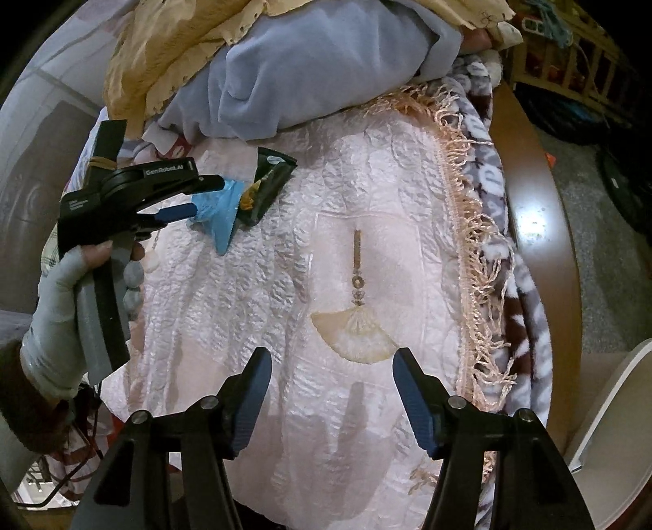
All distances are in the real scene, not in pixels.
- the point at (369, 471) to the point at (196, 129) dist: 501 millimeters.
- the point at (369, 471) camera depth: 155 millimeters.
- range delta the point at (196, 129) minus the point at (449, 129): 144 millimeters.
